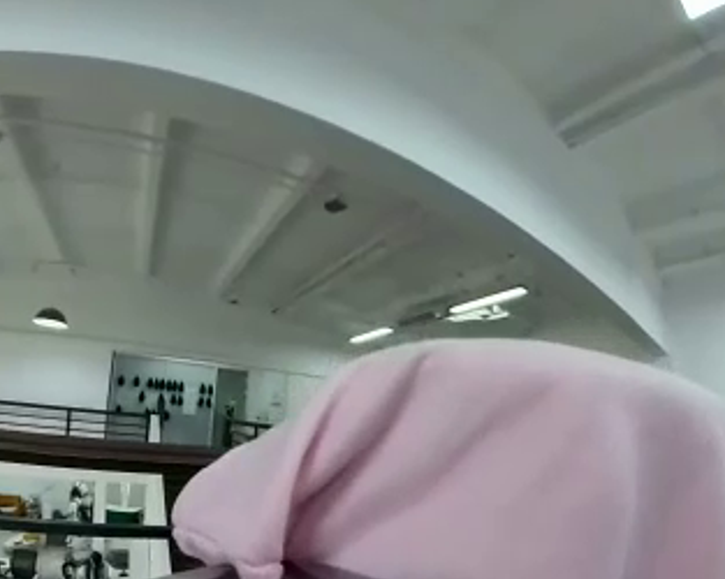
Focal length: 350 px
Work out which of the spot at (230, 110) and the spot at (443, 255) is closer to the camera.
The spot at (230, 110) is nearer the lens.

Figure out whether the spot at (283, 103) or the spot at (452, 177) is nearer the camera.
The spot at (283, 103) is closer.

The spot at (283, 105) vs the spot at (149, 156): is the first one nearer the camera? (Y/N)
Y

